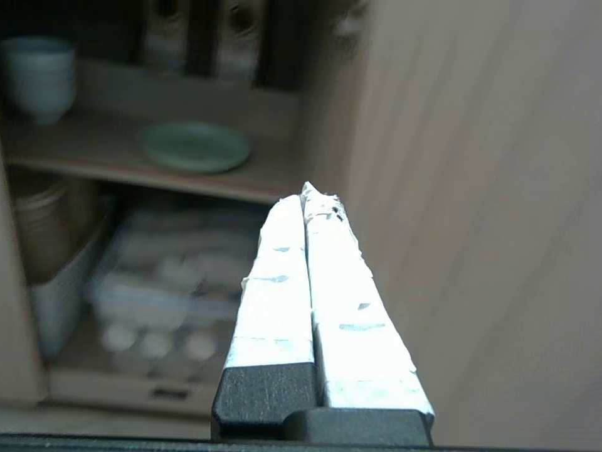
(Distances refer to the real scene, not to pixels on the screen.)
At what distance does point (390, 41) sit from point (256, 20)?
1.661ft

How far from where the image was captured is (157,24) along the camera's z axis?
0.748 m

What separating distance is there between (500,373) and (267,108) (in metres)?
0.752

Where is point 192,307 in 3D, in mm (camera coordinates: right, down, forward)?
(-186, 140, 679)

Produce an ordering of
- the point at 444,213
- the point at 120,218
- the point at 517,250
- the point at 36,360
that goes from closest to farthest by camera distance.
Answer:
1. the point at 517,250
2. the point at 444,213
3. the point at 36,360
4. the point at 120,218

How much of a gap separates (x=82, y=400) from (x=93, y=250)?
311 millimetres

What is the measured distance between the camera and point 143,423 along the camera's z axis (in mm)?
792

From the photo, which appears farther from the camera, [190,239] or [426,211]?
[190,239]

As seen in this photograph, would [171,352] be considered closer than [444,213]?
No

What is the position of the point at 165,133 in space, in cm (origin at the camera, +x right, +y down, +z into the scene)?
(-26.1, -17.8, 76.0)

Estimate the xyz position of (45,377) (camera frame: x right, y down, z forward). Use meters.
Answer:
(-0.475, 0.282, 0.708)

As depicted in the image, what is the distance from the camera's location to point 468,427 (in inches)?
8.77

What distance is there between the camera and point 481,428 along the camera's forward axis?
0.214 metres

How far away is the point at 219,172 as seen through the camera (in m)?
0.677

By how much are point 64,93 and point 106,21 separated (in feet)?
0.558

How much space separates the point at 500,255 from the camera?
0.690ft

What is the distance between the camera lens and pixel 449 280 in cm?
24.6

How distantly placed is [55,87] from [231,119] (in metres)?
0.341

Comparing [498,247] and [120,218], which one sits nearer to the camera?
[498,247]

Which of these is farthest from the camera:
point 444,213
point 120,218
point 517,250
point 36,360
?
point 120,218

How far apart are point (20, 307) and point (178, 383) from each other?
0.313 metres

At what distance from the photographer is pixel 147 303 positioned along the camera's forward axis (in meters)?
0.669

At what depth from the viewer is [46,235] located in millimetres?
700
